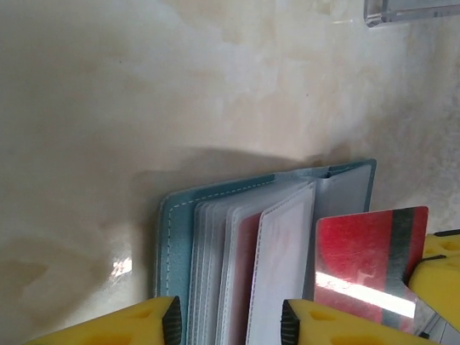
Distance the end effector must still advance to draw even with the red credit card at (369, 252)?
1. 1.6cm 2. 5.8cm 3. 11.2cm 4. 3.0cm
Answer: 2.
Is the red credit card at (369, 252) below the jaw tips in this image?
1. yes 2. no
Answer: 2.
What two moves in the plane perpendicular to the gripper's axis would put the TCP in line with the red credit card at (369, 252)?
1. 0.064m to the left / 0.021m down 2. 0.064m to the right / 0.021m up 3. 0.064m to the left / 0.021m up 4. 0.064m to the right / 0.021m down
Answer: 4.
